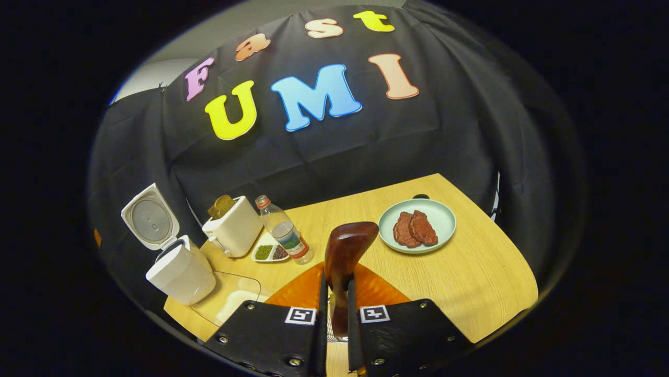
what depth is the spot at (294,291) at
Answer: 8.9 cm
What distance separates the white toaster from the camera? (Use "N/A" if it's out of view.)
Answer: 48.3 cm
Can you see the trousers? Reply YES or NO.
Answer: NO
Give the pixel coordinates of a plastic bottle. (Use "N/A" if it's out of view.)
Answer: (285,230)
How far do you reckon the spot at (338,158) is from the spot at (323,141)?
Answer: 11.6 cm
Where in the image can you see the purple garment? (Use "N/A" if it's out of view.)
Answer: N/A
